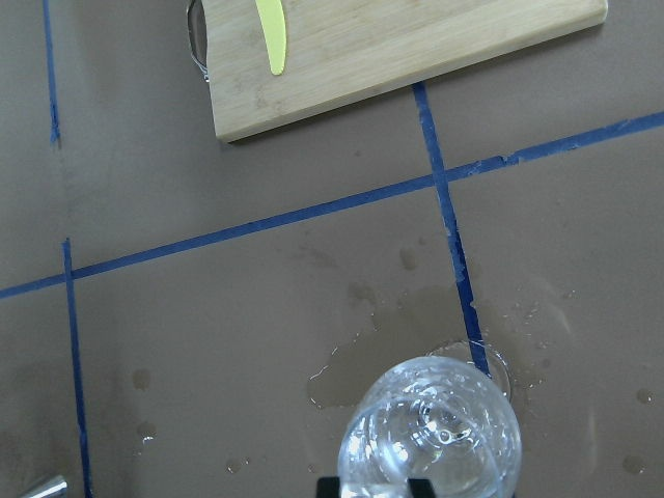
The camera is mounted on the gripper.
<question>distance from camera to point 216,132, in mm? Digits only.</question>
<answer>445</answer>
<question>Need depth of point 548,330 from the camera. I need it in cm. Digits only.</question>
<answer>34.9</answer>
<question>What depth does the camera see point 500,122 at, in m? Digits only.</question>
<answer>0.374</answer>
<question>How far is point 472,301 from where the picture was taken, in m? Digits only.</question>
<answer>0.369</answer>
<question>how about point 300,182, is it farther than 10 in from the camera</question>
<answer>yes</answer>
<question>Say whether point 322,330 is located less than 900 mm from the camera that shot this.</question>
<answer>yes</answer>
